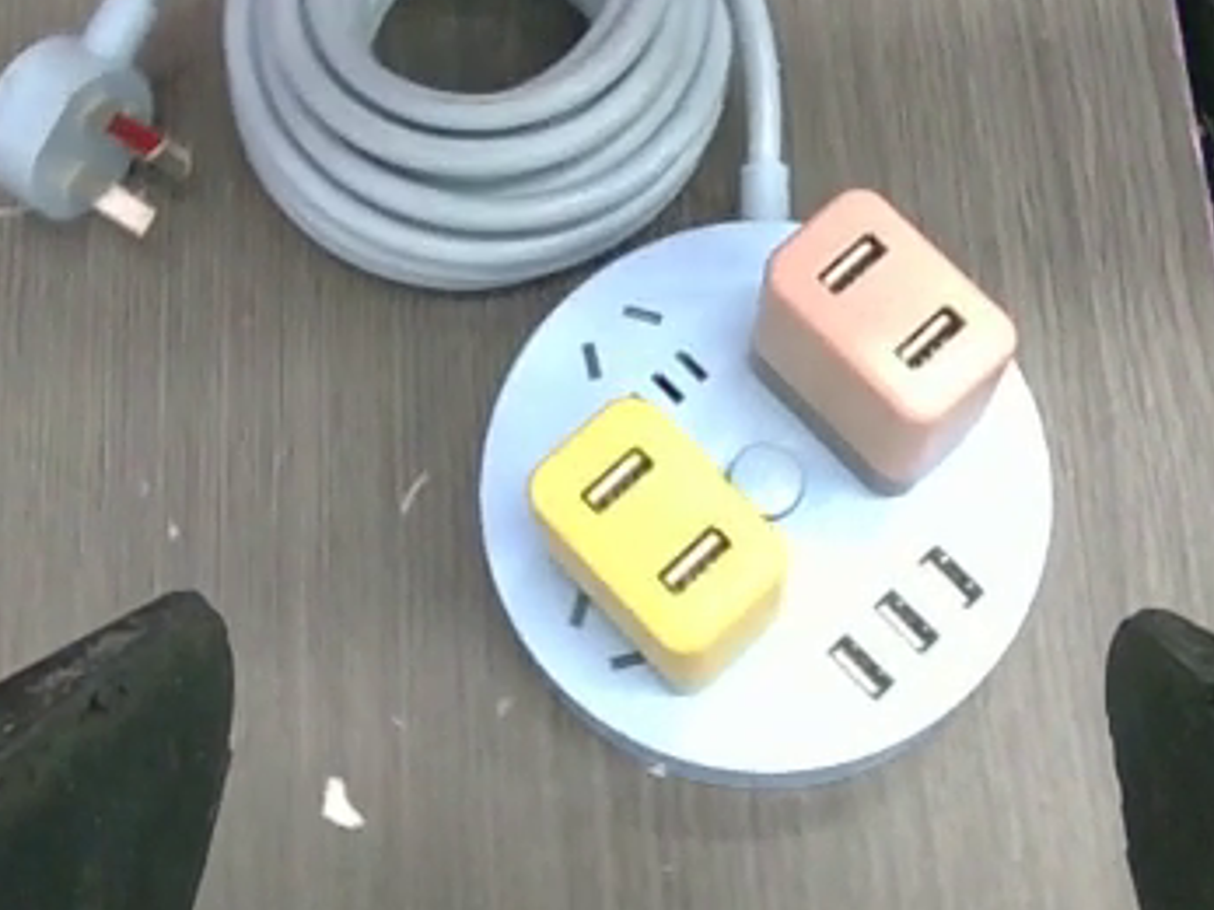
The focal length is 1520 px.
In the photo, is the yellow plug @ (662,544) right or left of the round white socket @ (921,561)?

left

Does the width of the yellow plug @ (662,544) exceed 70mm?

No.

